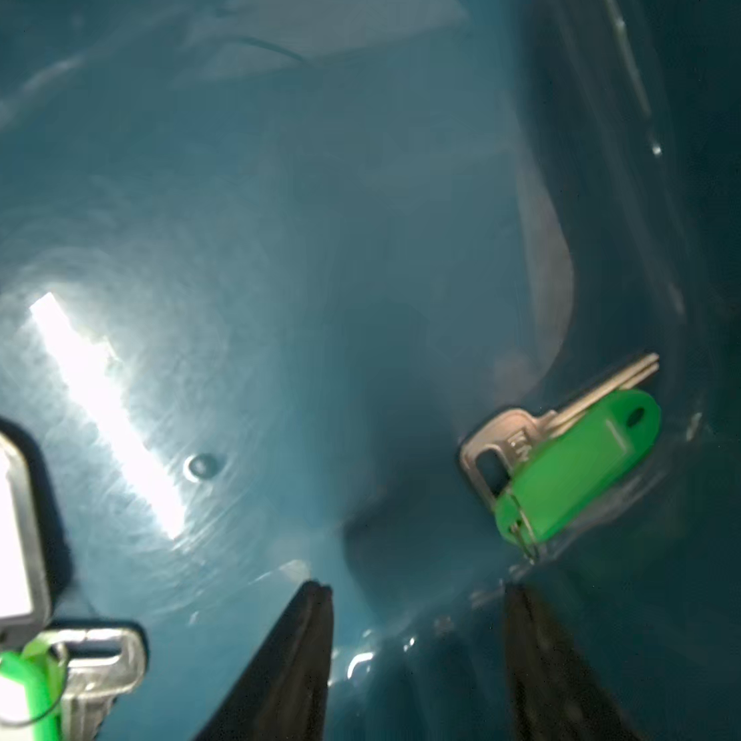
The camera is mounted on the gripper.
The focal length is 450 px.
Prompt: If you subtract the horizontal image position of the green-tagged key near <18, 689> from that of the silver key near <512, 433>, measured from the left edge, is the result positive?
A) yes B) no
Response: A) yes

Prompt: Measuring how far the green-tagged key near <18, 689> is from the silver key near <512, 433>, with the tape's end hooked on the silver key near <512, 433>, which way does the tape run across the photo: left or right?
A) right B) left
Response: B) left

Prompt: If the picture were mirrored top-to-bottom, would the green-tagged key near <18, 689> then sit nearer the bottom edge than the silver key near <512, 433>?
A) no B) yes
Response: A) no

